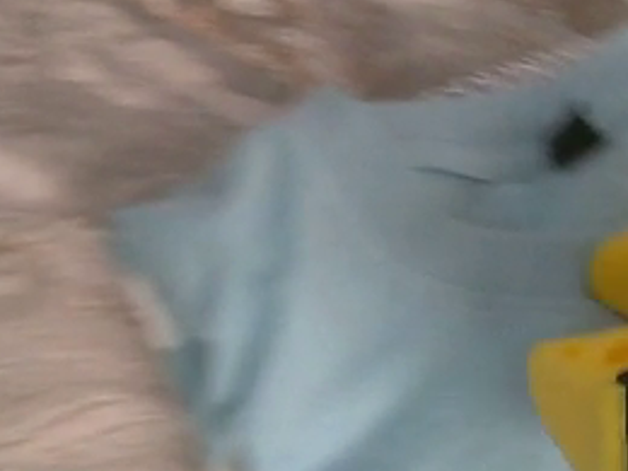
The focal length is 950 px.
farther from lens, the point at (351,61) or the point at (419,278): the point at (351,61)
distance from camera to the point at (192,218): 0.248 m
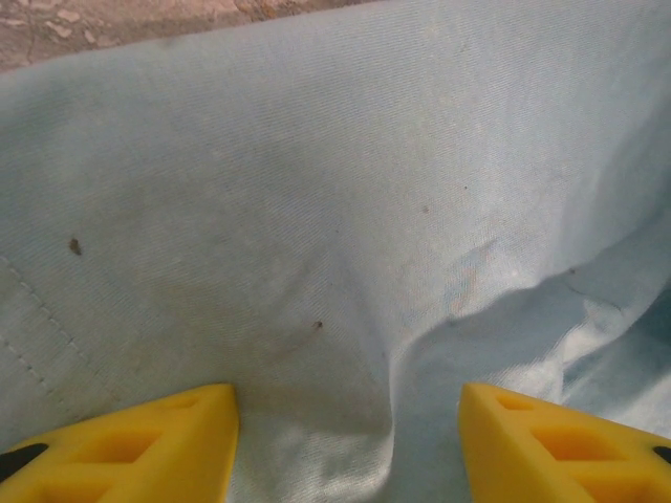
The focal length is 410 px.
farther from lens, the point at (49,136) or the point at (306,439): the point at (306,439)
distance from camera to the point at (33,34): 0.068 m
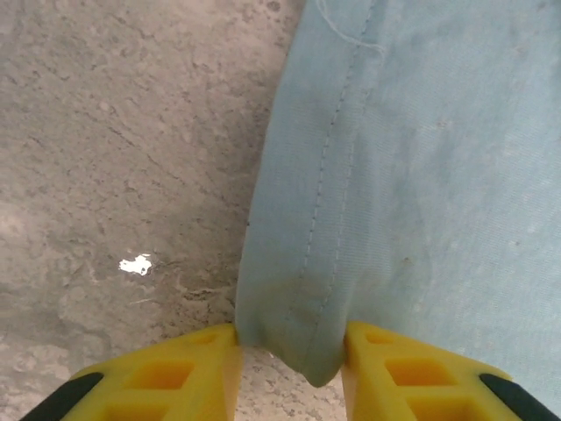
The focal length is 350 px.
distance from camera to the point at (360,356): 0.070 m
